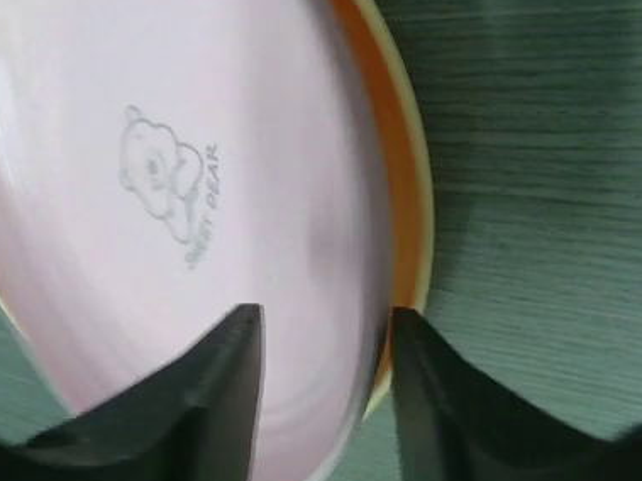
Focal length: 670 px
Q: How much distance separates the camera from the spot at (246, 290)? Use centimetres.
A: 19.4 centimetres
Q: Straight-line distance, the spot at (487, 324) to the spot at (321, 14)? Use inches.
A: 3.9 inches
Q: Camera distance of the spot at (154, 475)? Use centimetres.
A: 6.3 centimetres
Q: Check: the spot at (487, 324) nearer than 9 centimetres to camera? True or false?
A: false
